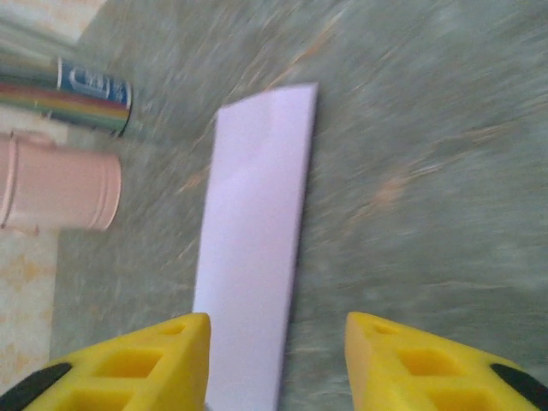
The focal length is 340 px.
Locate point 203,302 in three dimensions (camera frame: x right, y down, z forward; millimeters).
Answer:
(-54, 73, 243)

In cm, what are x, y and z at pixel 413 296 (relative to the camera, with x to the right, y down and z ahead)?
(5.8, 4.0, 14.2)

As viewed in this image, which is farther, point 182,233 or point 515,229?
point 182,233

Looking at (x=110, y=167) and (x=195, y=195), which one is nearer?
(x=195, y=195)

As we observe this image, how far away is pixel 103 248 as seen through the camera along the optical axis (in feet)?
1.268

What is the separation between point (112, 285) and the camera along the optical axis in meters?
0.358

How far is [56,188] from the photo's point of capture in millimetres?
323

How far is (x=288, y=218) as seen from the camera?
0.194m

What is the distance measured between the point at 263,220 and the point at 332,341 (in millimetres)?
81

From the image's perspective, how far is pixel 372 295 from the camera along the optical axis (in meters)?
0.154

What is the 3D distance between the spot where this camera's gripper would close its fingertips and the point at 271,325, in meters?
0.108

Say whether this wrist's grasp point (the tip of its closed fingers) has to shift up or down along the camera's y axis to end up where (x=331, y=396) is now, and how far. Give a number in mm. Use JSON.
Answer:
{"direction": "down", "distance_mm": 60}

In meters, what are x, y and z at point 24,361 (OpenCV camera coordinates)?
(-0.391, 0.246, 0.513)

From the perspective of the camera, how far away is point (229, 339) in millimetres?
219

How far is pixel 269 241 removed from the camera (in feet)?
0.668

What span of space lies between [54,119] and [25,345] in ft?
1.280

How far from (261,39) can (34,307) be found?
55.5 centimetres

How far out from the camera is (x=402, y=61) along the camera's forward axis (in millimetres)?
156

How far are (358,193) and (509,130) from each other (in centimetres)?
6.7

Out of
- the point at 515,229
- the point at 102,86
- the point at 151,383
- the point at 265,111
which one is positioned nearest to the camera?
the point at 151,383

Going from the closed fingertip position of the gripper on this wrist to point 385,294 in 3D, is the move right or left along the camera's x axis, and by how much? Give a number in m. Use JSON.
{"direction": "right", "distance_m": 0.048}

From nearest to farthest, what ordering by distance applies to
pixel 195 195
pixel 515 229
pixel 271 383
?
pixel 515 229
pixel 271 383
pixel 195 195

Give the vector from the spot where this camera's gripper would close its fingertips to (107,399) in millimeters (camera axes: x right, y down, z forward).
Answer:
(-30, 0, -35)

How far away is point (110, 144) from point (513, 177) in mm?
408

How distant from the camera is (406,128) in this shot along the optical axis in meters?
0.151

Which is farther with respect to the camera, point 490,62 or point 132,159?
point 132,159

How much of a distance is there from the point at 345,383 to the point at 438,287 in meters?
0.066
